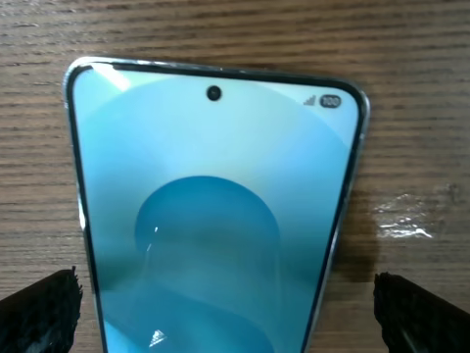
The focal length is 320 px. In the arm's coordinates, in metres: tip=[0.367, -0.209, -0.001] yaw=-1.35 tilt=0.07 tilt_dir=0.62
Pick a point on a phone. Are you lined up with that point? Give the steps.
Phone: pixel (216, 148)
Going straight down, the gripper lands at: (230, 285)
Gap right in the image: about -0.003 m
Gap up in the image: about 0.045 m
Image right, in the arm's axes = (cos(yaw), sin(yaw)) = (cos(-1.35), sin(-1.35)) = (0.219, -0.976)
Image up, in the arm's axes = (-sin(yaw), cos(yaw)) = (0.976, 0.219)
Move = gap right * image right + gap up * image up = -0.003 * (0.219, -0.976) + 0.045 * (0.976, 0.219) = (0.043, 0.013) m
Target = tip + move = (0.367, -0.209) + (0.043, 0.013) = (0.410, -0.196) m
Length of the move = sqrt(0.043^2 + 0.013^2) = 0.045 m
Lined up (within 0.02 m)? 0.045 >= 0.02, so no
